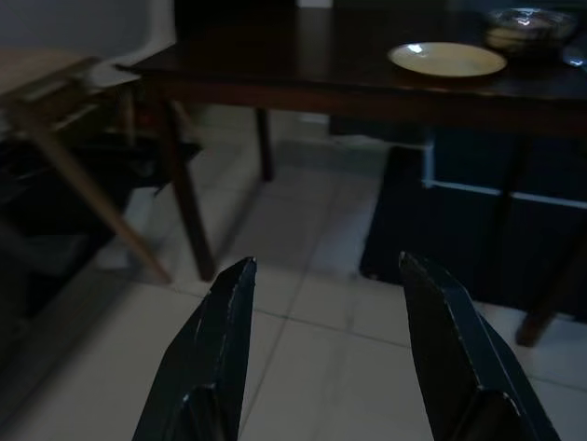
Along the camera's viewing axis, the spot at 423,356 is 3.6 inches out.
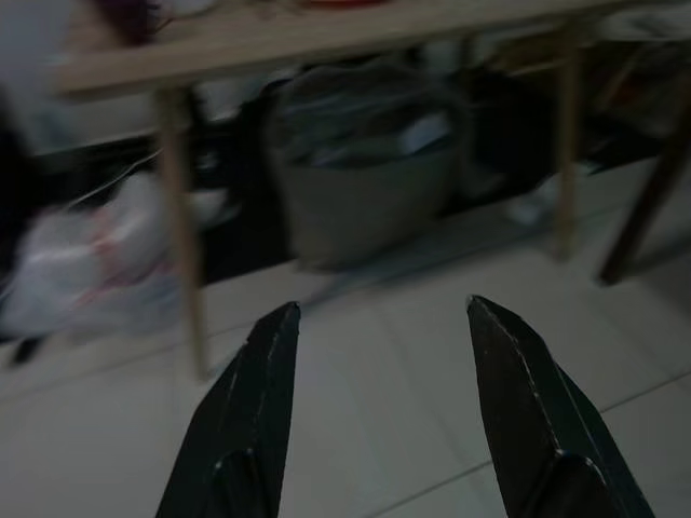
Along the camera's viewing axis, the spot at 241,486 is 2.7 inches out.
